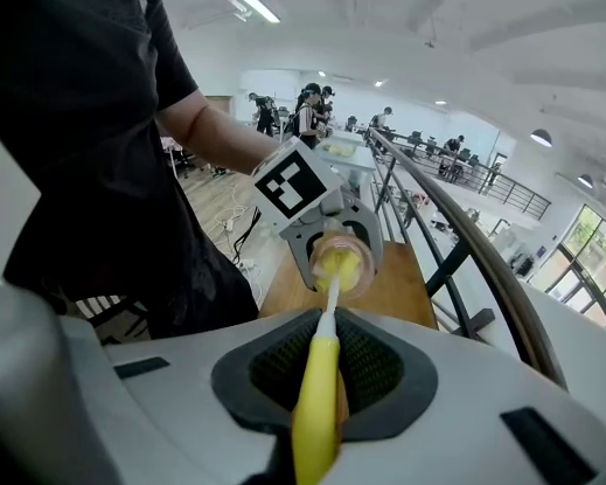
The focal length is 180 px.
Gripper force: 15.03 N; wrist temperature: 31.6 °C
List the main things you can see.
Yellow-handled tool, two grippers, clear container, black-and-white marker, people, railing, ceiling lights, windows

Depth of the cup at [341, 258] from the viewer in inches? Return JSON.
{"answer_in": 7.7}

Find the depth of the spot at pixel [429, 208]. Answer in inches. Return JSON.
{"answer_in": 180.8}

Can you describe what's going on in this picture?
A gripper holds a yellow-handled tool with its tip toward a small clear container held by another gripper, while a person in dark clothes stands alongside and others are in the bright room behind.

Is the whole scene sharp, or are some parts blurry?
Some parts are blurry, such as the grey shape at the lower left edge.

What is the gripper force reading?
15.03 N

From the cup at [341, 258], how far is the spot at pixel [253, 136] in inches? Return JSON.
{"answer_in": 10.0}

